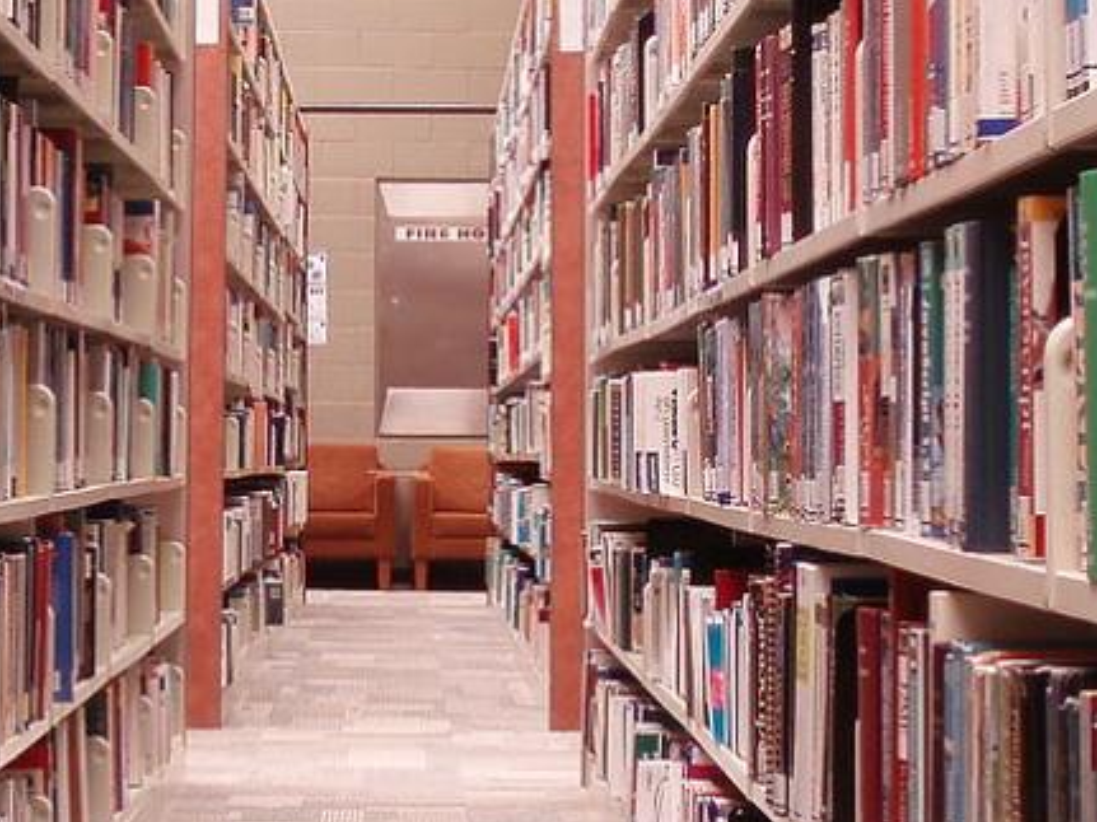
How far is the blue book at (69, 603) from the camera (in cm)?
342.0
